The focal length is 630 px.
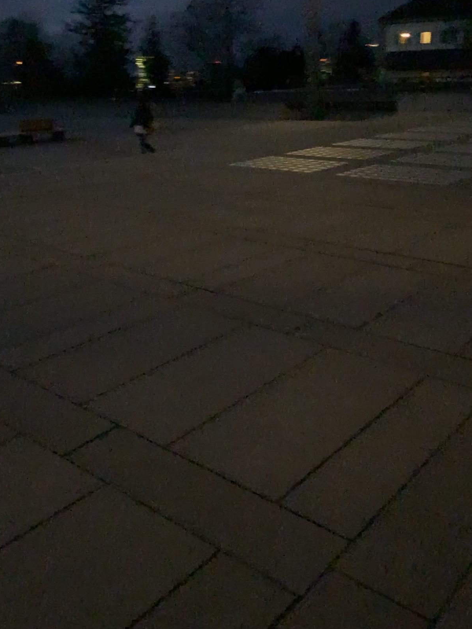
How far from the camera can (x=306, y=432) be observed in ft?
11.6

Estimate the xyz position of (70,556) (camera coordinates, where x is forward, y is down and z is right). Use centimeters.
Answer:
(261, 101, -69)

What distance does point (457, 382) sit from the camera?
4053 millimetres

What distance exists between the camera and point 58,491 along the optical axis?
3024 millimetres

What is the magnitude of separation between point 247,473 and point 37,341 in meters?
2.28

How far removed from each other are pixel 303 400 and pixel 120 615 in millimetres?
1851

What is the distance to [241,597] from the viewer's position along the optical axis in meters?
2.41

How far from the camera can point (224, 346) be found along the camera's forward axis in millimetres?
4596

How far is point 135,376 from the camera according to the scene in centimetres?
417

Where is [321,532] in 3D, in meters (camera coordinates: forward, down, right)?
(2.75, 0.95, 0.37)

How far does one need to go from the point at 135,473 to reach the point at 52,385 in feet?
3.88

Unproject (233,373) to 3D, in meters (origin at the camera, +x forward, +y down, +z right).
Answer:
(4.21, 0.39, -0.02)

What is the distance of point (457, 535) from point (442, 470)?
0.48 m

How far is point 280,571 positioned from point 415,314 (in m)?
2.98

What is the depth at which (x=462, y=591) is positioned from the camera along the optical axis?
2.43 metres

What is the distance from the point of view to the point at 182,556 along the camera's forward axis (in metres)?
2.62

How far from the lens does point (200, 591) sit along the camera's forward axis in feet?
7.99
